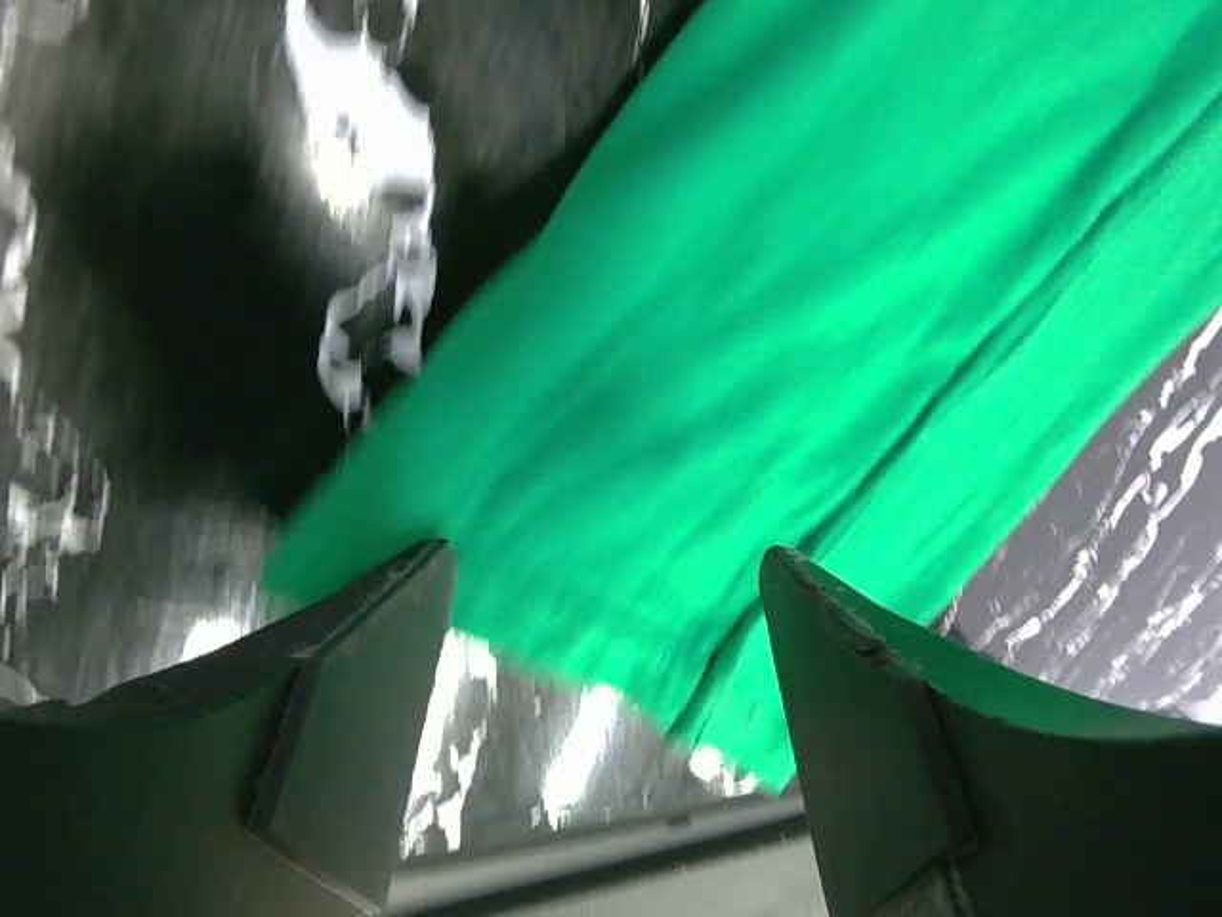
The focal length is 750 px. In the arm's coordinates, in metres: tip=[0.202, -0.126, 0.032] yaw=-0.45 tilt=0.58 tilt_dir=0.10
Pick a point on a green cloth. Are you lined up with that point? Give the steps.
Green cloth: pixel (875, 249)
Spot straight below the gripper: (560, 509)
Gap right in the picture ≈ 0.077 m
Gap up in the picture ≈ 0.048 m
Picture right, in the arm's axes = (cos(yaw), sin(yaw)) = (cos(-0.45), sin(-0.45)) = (0.900, -0.435)
Picture up, in the arm's axes = (-sin(yaw), cos(yaw)) = (0.435, 0.900)
Move = gap right · picture right + gap up · picture up = 0.077 · (0.900, -0.435) + 0.048 · (0.435, 0.900) = (0.090, 0.010) m
Target = tip + move = (0.202, -0.126) + (0.090, 0.010) = (0.292, -0.116) m
Length of the move = √(0.090² + 0.010²) = 0.091 m
Lined up (within 0.02 m)? 0.091 ≥ 0.02, so no
